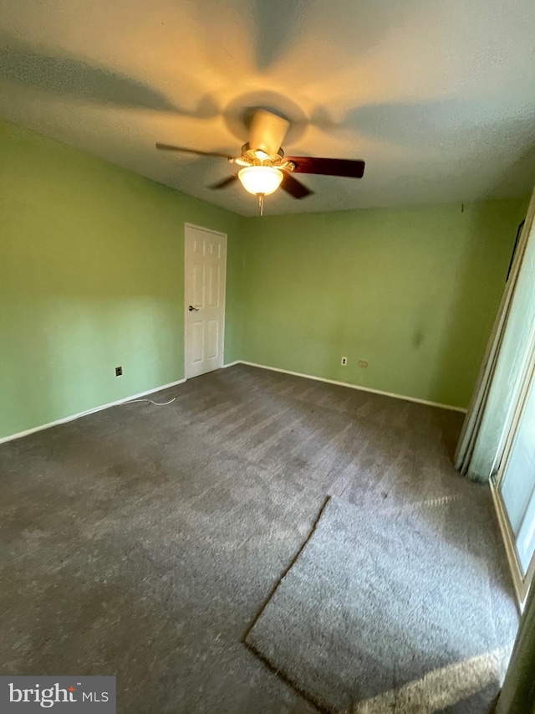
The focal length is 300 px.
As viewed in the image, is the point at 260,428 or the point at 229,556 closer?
the point at 229,556

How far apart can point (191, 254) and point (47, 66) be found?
232 cm

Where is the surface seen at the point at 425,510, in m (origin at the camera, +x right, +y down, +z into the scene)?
(1.06, 1.02, 2.00)

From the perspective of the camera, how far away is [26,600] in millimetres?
1306

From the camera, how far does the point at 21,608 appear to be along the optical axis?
50.2 inches

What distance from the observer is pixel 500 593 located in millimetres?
1469

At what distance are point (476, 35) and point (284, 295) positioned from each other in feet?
11.2

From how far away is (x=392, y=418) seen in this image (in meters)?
3.34

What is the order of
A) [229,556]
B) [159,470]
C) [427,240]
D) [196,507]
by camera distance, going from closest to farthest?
1. [229,556]
2. [196,507]
3. [159,470]
4. [427,240]

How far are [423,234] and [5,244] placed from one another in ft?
13.3

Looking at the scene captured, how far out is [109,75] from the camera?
1589 mm

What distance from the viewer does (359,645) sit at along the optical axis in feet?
3.98

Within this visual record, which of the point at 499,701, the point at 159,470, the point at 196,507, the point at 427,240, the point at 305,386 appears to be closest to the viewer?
the point at 499,701

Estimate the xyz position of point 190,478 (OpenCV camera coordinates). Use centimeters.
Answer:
(-56, 88, 218)

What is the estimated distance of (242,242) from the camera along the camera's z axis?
15.4ft

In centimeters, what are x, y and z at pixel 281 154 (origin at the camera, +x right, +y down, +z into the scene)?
(9, -129, 190)

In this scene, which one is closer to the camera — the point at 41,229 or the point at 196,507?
the point at 196,507

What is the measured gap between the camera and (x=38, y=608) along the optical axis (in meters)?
1.28

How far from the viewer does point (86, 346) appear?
2916 millimetres

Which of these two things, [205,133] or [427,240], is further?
[427,240]

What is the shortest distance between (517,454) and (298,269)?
3283 millimetres

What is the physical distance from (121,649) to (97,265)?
9.31ft

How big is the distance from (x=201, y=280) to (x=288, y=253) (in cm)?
134
